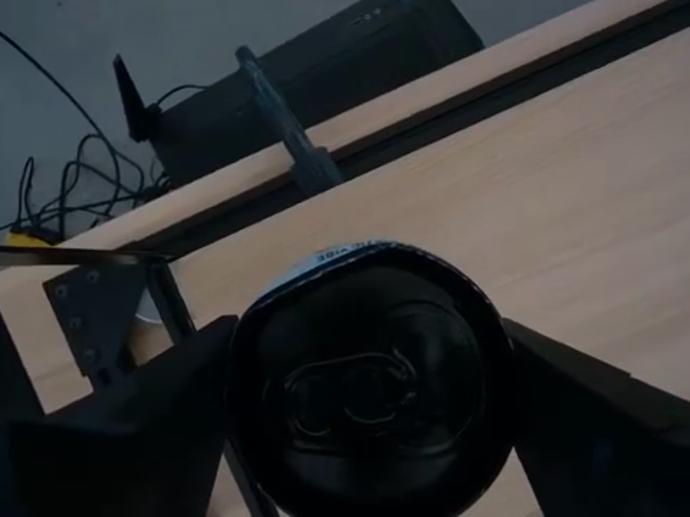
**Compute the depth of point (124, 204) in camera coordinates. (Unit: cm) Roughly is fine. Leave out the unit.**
110

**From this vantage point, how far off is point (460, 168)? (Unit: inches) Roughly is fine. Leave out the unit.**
9

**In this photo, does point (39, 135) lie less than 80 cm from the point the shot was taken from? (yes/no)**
no

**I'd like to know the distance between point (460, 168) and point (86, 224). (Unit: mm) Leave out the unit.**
1111

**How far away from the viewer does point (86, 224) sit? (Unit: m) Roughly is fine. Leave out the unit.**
1.11

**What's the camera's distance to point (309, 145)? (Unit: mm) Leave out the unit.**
248

